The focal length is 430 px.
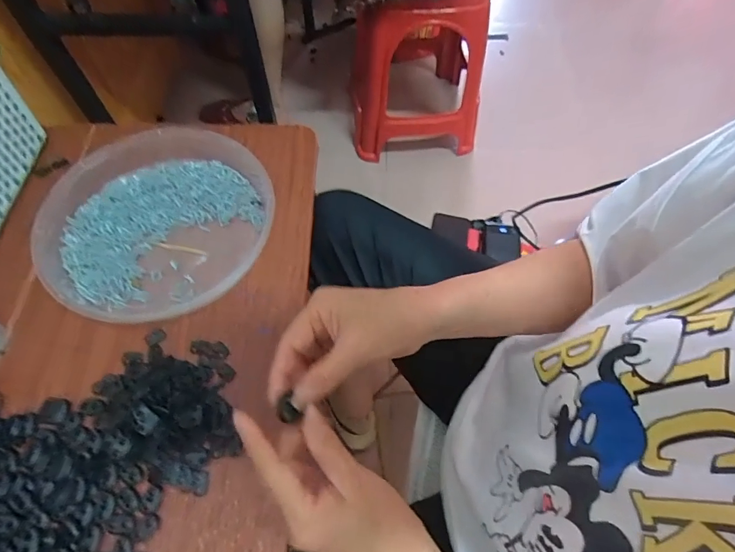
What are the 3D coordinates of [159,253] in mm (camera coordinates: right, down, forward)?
(-221, -24, 460)

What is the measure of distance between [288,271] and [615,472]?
336mm

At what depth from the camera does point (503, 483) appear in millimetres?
327

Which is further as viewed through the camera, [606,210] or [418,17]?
[418,17]

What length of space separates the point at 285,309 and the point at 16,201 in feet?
1.14

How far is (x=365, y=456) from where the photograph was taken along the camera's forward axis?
804mm

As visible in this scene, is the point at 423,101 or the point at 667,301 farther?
the point at 423,101

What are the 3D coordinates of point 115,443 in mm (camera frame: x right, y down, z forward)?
(-212, 141, 365)

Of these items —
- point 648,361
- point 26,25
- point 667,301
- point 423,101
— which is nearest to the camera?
point 648,361

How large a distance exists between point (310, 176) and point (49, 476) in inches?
15.06

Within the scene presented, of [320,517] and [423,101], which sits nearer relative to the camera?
[320,517]

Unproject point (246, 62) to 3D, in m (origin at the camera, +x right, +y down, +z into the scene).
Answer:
(-0.225, -0.397, 0.807)

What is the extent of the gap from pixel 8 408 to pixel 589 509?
0.46 metres

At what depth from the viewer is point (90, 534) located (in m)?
0.34

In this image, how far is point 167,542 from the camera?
33.8 centimetres

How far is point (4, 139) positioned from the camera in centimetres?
47.2

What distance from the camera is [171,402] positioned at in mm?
366

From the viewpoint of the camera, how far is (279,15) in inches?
39.59

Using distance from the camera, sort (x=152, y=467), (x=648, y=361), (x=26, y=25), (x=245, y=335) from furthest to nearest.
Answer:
(x=26, y=25), (x=245, y=335), (x=152, y=467), (x=648, y=361)

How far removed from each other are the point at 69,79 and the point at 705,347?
1.03 m

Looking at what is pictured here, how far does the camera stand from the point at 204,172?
1.658ft

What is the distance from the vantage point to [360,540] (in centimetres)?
27.5

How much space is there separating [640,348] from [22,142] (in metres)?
0.64
